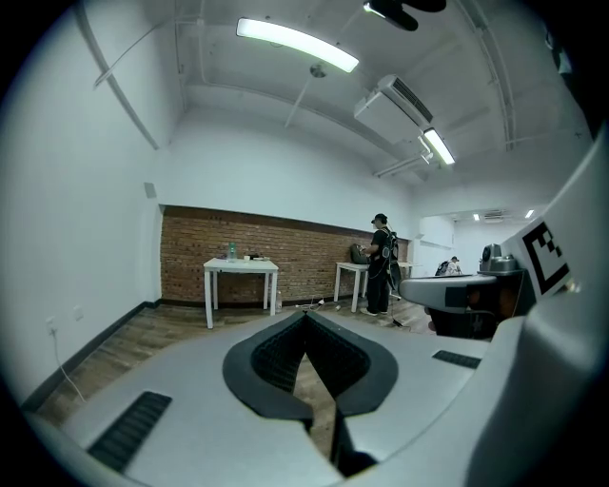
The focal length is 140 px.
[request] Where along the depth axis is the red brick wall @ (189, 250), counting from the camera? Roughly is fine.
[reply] 173 centimeters
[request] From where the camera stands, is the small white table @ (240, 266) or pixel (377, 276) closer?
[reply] the small white table @ (240, 266)
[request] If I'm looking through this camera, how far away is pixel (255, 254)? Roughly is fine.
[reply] 212 centimeters
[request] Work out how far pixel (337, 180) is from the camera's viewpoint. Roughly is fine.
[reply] 257 centimeters
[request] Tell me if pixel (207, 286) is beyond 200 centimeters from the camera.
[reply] nope
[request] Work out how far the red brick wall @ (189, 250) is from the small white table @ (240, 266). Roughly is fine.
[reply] 96 centimeters
